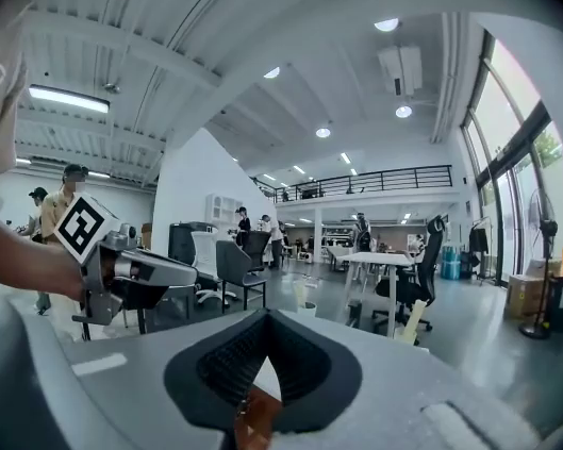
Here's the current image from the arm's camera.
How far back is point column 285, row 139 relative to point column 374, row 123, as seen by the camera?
1.98m

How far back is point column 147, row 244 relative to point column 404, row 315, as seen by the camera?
1.32m

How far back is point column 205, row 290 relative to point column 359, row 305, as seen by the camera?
1.29m

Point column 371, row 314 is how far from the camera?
1.62m

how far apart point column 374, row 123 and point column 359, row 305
6.73m

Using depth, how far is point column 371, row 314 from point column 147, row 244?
3.89m

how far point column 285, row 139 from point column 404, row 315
7.50m

